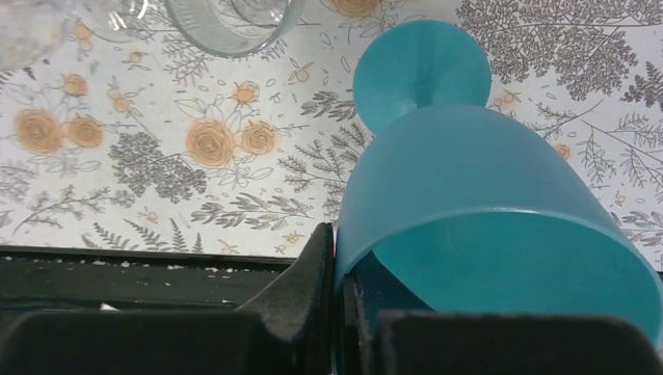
[request] How far back from the lens is the surface at (572, 75)? Round it. Answer in a sentence.
[reply] The depth is 34 centimeters.
[request] Looking at this photo, what's the depth of the surface at (110, 223)? Round it. Answer in a sentence.
[reply] The camera is 41 centimeters from the surface at (110, 223).
[request] I'd like the distance from the camera to the surface at (584, 252). Round it. Tell me briefly.
[reply] 14 centimeters, roughly.
[request] Given 30 centimeters, is the surface at (144, 192) nearer the camera than that? (yes/no)
[reply] No.
[request] does the surface at (313, 116) exceed 80 centimeters in distance from the camera
(yes/no)
[reply] No.
[request] Farther one, the surface at (317, 28) or the surface at (498, 259)? Answer in a sentence.
[reply] The surface at (317, 28) is more distant.
